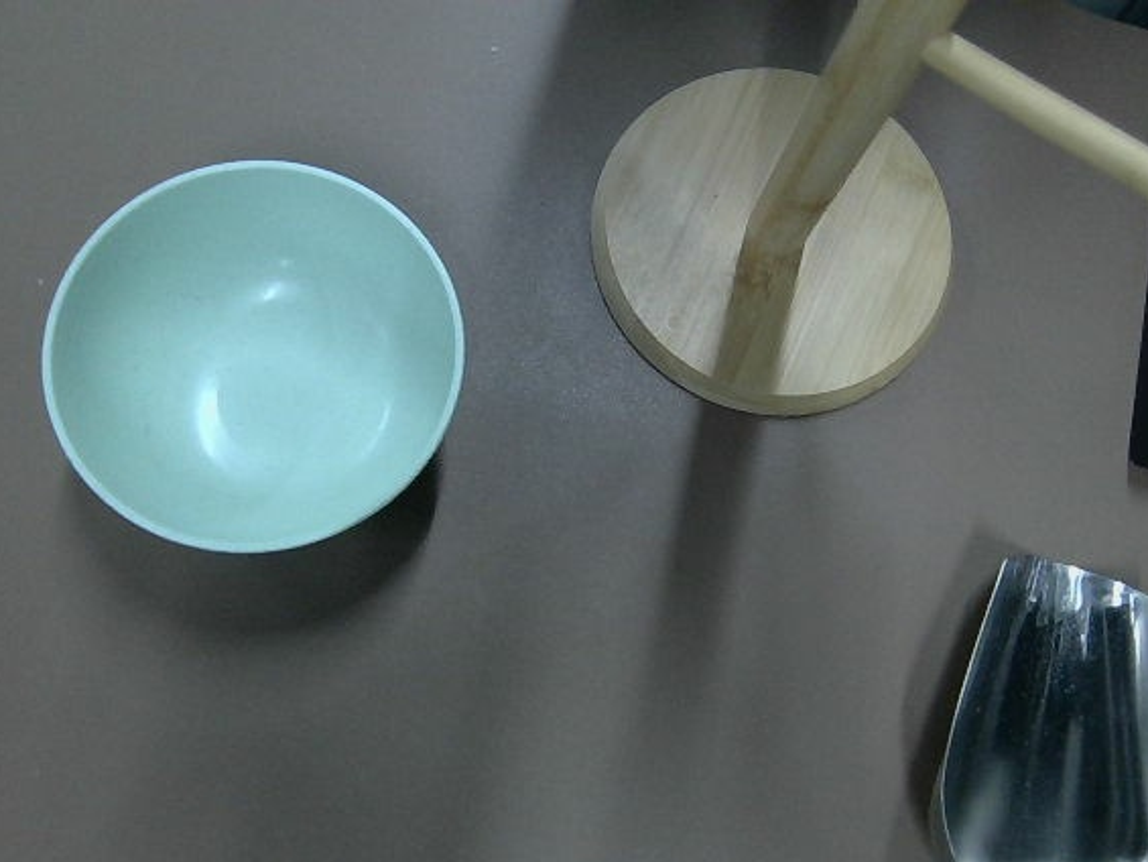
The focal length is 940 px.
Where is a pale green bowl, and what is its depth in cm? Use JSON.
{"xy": [254, 360], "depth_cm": 35.4}
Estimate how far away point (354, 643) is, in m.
0.344
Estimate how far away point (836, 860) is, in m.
0.340
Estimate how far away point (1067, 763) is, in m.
0.334
